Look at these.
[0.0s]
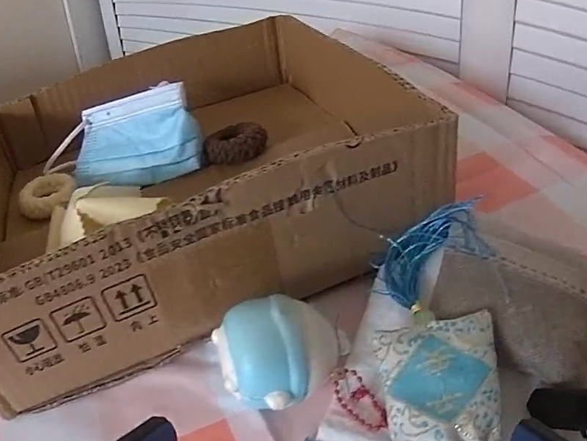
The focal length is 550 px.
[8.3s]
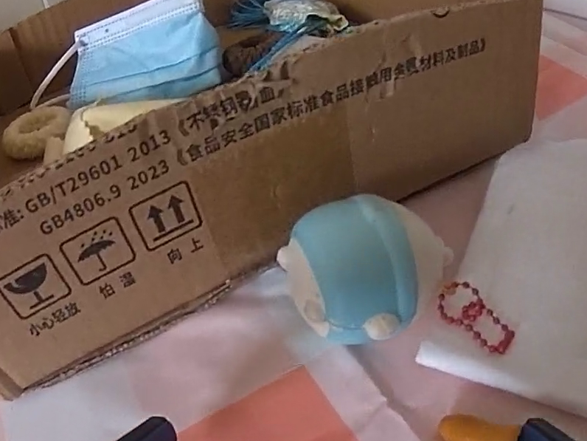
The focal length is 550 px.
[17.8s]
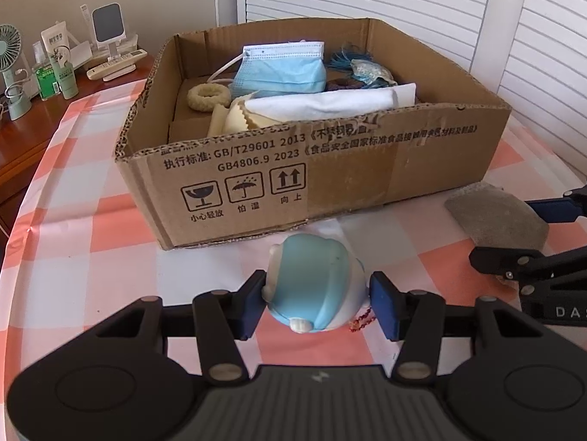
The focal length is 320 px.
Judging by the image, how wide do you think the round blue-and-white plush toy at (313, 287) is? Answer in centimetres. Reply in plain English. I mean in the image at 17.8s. Around 4.4 centimeters, I'd say.
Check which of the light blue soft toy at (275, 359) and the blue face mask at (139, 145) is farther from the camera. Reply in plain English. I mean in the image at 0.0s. The blue face mask, it's more distant.
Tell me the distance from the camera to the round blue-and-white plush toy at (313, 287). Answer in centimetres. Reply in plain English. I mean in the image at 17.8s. Its depth is about 12.6 centimeters.
